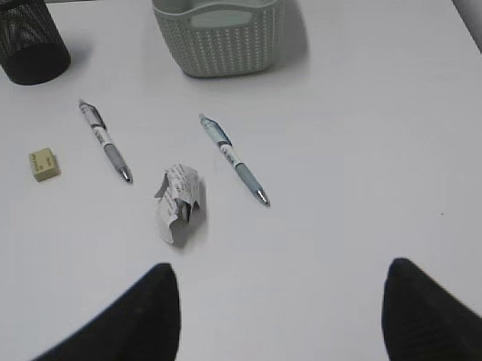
To blur out the yellow eraser for privacy, which half of the image should I blur, left or right?
Answer:
Left.
To slide the yellow eraser toward the centre of the photo, which side of it should I push, right or left?
Answer:
Left.
